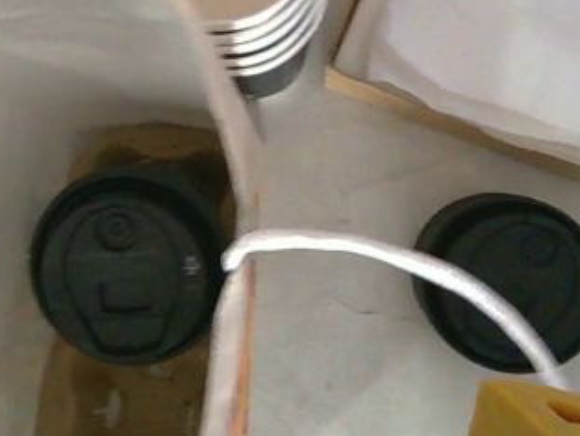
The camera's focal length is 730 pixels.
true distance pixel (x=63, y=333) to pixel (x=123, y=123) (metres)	0.146
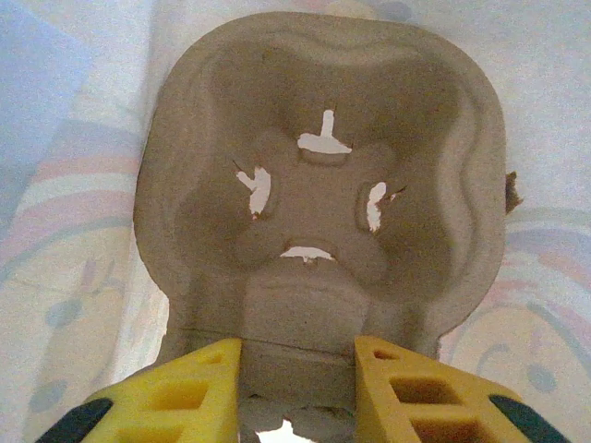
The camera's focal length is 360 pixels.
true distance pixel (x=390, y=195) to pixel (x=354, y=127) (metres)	0.029
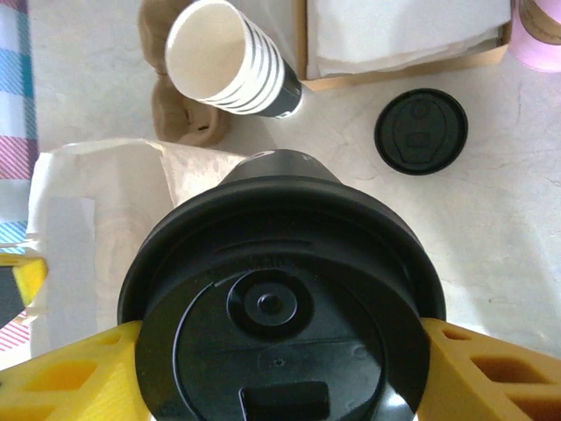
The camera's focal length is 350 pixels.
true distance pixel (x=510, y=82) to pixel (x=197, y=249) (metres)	0.417
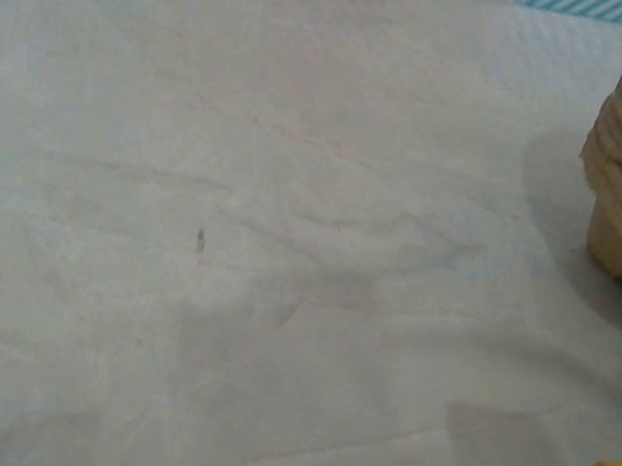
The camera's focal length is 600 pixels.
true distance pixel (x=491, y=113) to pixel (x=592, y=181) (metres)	0.111
